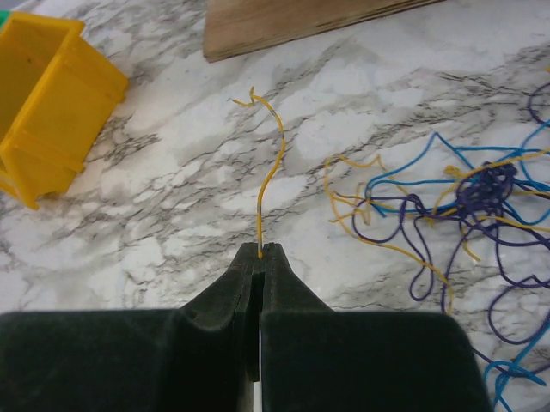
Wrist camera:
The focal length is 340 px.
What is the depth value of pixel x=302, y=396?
About 3 cm.
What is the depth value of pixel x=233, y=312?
About 8 cm.
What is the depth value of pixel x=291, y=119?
About 29 cm.
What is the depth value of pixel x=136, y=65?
About 39 cm.
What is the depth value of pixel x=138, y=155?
About 34 cm.
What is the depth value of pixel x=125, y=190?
About 33 cm.
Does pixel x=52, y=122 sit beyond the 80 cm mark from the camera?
No.
